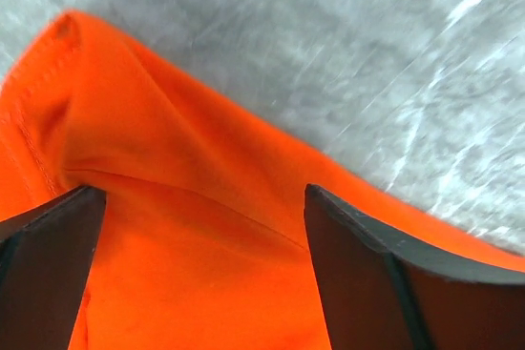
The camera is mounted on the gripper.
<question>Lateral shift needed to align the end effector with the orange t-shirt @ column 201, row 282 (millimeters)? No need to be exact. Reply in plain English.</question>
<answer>For the orange t-shirt @ column 201, row 282: 2 mm left.</answer>
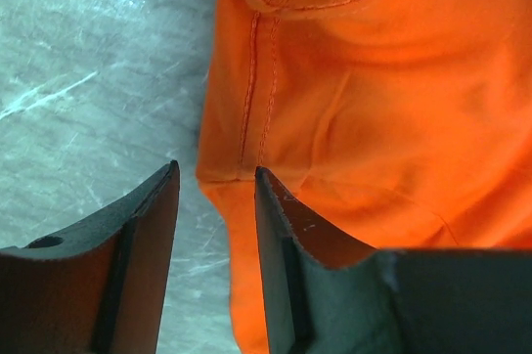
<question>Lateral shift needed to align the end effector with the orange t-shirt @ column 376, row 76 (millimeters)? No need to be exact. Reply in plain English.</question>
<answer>For the orange t-shirt @ column 376, row 76: 62 mm right.</answer>
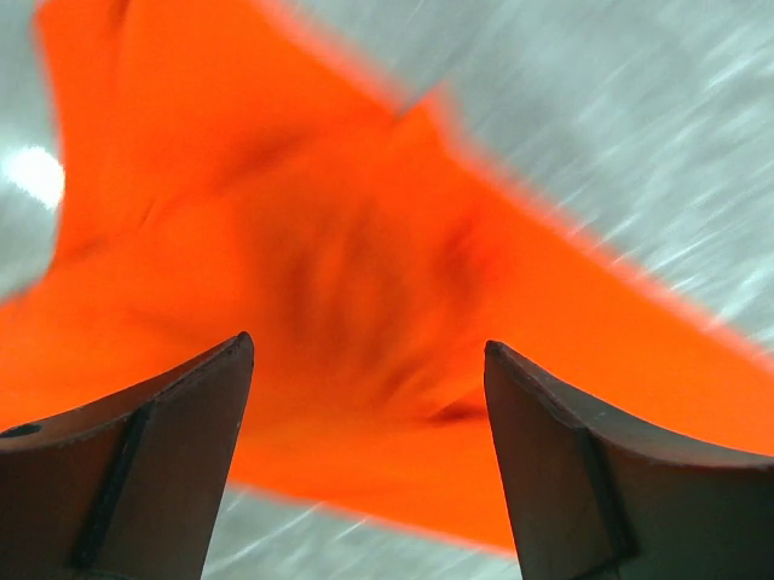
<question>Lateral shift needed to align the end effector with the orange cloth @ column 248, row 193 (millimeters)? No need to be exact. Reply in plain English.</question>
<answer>For the orange cloth @ column 248, row 193: 57 mm left.</answer>
